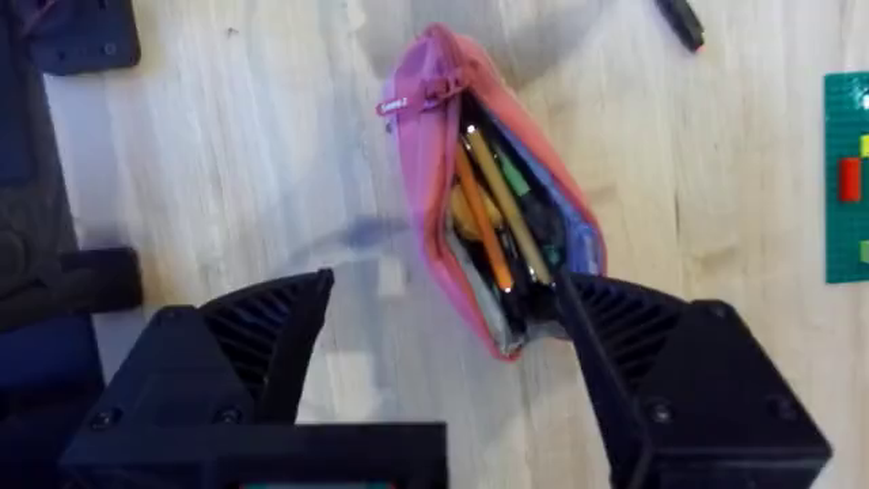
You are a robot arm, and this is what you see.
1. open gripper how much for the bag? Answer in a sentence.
To fit around the bag, the fingers should spread 9.2 cm.
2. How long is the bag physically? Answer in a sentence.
From one end to the other, the bag is roughly 19.6 cm.
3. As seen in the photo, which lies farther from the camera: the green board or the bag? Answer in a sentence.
Out of the green board and the bag, the one further from the camera is the green board.
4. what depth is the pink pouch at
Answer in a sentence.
Measured from the camera, the pink pouch is 27.6 cm away.
